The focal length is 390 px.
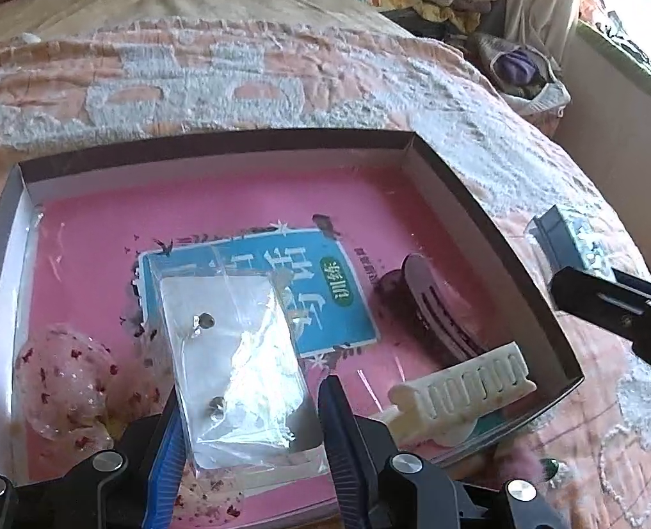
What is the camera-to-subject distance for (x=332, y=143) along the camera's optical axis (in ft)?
0.943

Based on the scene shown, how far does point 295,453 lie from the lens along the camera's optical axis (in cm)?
10.0

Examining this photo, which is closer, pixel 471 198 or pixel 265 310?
pixel 265 310

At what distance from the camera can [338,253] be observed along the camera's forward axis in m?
0.244

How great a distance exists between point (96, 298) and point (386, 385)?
0.532 ft

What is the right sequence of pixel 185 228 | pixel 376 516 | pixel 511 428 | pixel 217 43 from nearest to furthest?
pixel 376 516 → pixel 511 428 → pixel 185 228 → pixel 217 43

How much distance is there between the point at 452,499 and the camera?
6.6 centimetres

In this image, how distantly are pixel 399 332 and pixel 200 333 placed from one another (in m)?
0.137

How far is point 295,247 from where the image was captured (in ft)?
0.781

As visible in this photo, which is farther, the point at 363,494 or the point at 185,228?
the point at 185,228

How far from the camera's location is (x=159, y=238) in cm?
22.2

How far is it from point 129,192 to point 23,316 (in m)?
0.110

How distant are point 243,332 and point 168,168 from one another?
0.580 feet

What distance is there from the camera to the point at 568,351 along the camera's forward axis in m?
0.198

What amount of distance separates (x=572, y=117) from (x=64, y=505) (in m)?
1.930

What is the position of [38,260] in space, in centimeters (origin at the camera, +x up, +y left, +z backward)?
(0.5, 16.9, -19.0)

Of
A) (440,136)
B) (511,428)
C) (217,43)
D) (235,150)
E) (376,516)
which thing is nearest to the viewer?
(376,516)

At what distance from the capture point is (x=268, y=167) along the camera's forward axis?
0.276 meters

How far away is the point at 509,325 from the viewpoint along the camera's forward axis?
237 mm

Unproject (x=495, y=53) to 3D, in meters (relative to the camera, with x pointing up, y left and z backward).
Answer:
(0.799, -0.679, -1.254)

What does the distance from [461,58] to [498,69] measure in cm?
80.6

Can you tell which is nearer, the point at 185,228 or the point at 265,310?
the point at 265,310

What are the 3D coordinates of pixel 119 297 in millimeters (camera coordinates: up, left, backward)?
(-17, 110, -190)
